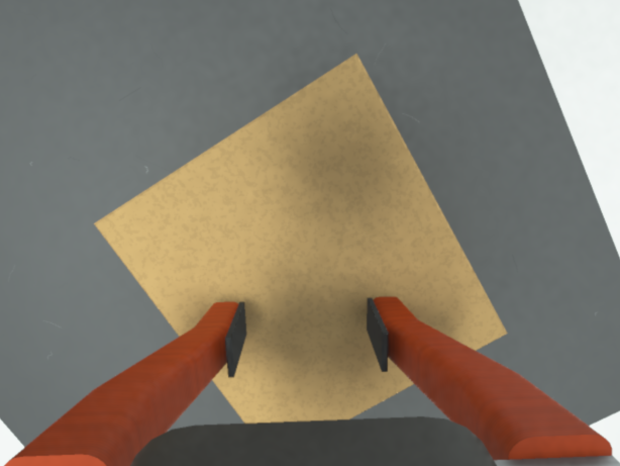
### I'd like to know how much farther the spot at pixel (423,57) is than the box located at (304,251) from where the camera is. Report lengths in cm.
3 centimeters

### how about the spot at pixel (71,301), is it farther than 10 centimeters from the camera
(Y/N)
Y

### Find the distance between the spot at pixel (29,47) and the camera. Report lengths in cm.
15 centimeters

### Report the depth value at the spot at pixel (44,340). Report lengths in cm.
18 centimeters

### What depth would a depth sensor at the camera report for the spot at pixel (472,9)? Report lengths in cm.
15 centimeters

### The spot at pixel (617,48) — depth? Report lengths in cm.
16 centimeters

### camera to the spot at pixel (558,298) distance pls
Report lengths in cm.
18 centimeters

